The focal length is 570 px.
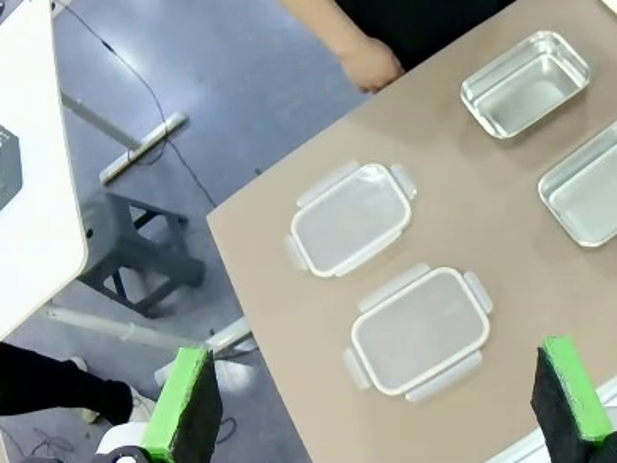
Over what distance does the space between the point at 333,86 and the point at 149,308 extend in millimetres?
1110

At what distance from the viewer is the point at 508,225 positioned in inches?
31.29

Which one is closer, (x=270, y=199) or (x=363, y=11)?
(x=363, y=11)

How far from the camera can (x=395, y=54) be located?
998 mm

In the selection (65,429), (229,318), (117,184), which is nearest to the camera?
(229,318)

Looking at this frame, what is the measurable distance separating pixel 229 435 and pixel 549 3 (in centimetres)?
164.6

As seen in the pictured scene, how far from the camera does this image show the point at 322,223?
929mm

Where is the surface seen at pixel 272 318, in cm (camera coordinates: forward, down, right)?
(91.9, 14.0, -6.0)

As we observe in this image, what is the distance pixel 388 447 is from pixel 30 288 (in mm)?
881

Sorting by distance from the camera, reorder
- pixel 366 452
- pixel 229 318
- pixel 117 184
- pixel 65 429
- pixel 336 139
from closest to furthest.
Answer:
pixel 366 452 → pixel 336 139 → pixel 229 318 → pixel 65 429 → pixel 117 184

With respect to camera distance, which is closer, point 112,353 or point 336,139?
point 336,139

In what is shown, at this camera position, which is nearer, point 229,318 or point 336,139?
point 336,139

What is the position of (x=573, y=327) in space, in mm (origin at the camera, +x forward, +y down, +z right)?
(712, 135, 355)

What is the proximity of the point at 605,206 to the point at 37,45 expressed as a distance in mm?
1595

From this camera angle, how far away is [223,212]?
3.384ft

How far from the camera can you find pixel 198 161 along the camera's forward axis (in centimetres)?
231.0

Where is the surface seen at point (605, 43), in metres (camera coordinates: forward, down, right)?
(0.808, -0.305, 0.478)

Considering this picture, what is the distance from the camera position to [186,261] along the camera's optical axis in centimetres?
204.1

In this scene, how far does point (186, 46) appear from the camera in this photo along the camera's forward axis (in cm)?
259.9

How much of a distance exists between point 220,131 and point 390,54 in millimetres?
1456

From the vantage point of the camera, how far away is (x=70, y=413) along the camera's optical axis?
2.25 meters

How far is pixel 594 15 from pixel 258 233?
2.255ft

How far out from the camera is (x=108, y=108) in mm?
2710
